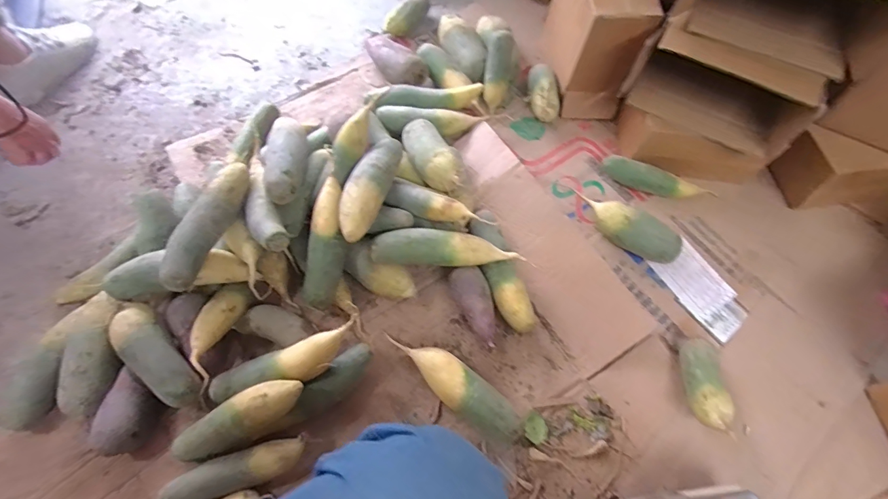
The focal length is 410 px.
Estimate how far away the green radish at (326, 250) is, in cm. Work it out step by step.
Edge pixels: (335, 177), (319, 309)
Actual span ≈ 21.4 cm
Span in pixels = √((335 − 319)² + (309 − 177)²) = 133 px
Distance from the camera = focal length × actual span ÷ span in pixels = 410 × 21.4 ÷ 133 = 66.0 cm
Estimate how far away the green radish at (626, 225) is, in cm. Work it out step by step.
Edge pixels: (569, 188), (682, 242)
Actual span ≈ 24.0 cm
Span in pixels = √((682 − 569)² + (242 − 188)²) = 125 px
Distance from the camera = focal length × actual span ÷ span in pixels = 410 × 24.0 ÷ 125 = 78.7 cm
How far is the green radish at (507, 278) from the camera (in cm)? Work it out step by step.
Edge pixels: (478, 211), (525, 332)
Actual span ≈ 23.4 cm
Span in pixels = √((525 − 478)² + (332 − 211)²) = 130 px
Distance from the camera = focal length × actual span ÷ span in pixels = 410 × 23.4 ÷ 130 = 73.8 cm
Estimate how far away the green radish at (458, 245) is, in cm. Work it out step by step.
Edge pixels: (371, 251), (525, 258)
Actual span ≈ 25.5 cm
Span in pixels = √((525 − 371)² + (258 − 251)²) = 154 px
Distance from the camera = focal length × actual span ÷ span in pixels = 410 × 25.5 ÷ 154 = 67.9 cm
